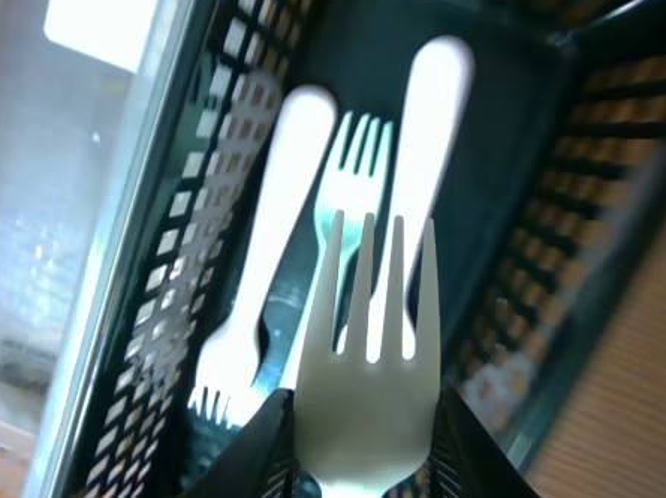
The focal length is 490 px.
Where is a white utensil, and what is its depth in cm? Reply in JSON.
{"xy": [365, 401], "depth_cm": 9.0}
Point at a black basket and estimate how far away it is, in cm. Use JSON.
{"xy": [614, 57], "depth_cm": 16.7}
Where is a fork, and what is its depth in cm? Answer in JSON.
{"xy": [355, 169], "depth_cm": 19.4}
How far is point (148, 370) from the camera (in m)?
0.164
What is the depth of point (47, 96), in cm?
20.5
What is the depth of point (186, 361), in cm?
20.3
